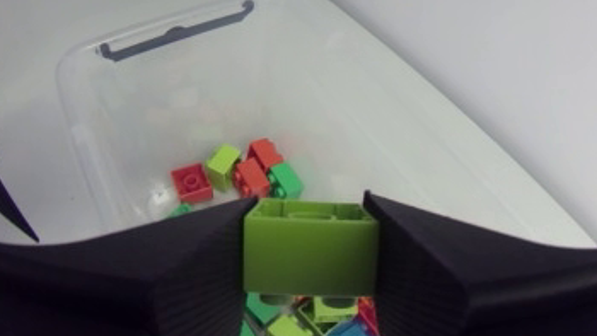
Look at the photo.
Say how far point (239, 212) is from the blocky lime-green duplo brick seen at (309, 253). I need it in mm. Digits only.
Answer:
20
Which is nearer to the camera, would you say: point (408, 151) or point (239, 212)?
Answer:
point (239, 212)
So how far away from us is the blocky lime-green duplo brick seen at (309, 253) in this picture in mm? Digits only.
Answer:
95
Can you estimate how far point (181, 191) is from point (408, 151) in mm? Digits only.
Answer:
208
